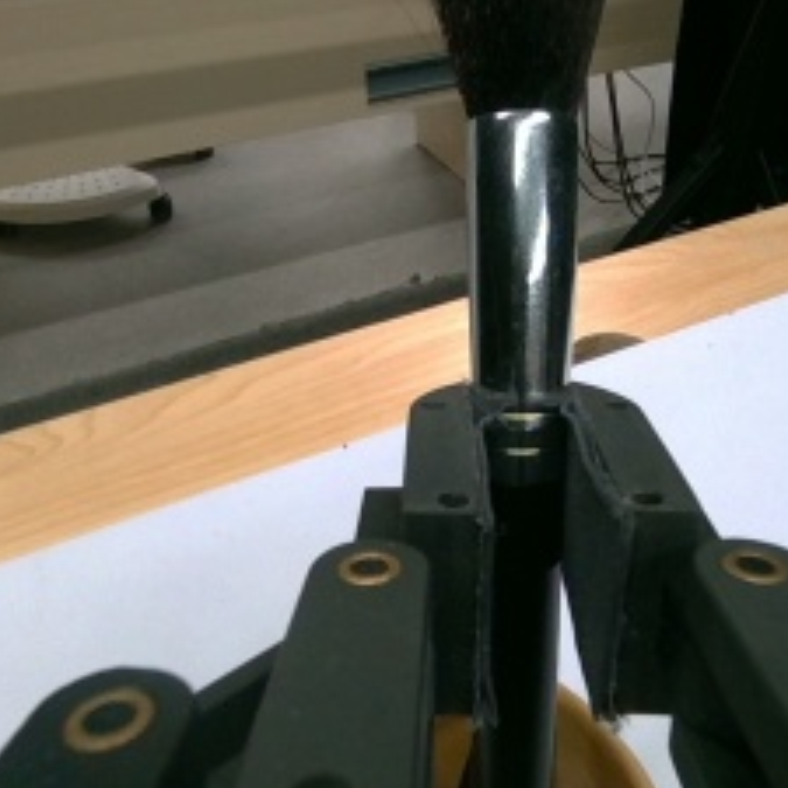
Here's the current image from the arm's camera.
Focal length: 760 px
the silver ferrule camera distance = 3 inches
